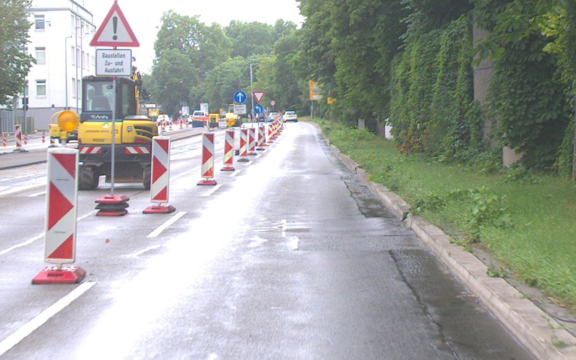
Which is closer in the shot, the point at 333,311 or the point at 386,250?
the point at 333,311

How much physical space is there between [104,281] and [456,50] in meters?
35.9

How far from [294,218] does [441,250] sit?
6054 millimetres

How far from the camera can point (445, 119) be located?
49528 mm

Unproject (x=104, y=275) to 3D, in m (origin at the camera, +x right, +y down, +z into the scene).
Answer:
(-1.77, 0.91, 16.20)

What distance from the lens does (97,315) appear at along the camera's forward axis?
43.6 ft

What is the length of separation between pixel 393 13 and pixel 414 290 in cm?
5190

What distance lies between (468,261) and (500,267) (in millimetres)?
838

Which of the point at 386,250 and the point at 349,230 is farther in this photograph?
the point at 349,230

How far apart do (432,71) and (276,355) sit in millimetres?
45147

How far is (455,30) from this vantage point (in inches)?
2187

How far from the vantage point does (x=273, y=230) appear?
2308 centimetres

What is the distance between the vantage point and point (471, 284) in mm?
15660

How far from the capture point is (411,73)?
6699 centimetres

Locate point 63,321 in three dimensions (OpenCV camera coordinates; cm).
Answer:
(-175, 109, 1313)

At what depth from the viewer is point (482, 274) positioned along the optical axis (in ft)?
50.7

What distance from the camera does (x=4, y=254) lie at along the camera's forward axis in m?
19.3

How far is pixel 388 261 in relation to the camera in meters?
17.9

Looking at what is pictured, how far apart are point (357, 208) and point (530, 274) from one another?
45.3ft

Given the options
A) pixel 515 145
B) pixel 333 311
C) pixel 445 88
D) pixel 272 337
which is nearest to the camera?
pixel 272 337

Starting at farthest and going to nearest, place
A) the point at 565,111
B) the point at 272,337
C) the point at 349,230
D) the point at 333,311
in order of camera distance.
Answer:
the point at 565,111, the point at 349,230, the point at 333,311, the point at 272,337

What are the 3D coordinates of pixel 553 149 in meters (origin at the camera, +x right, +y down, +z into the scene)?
(5.64, -0.64, 35.39)

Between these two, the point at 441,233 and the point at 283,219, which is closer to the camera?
the point at 441,233
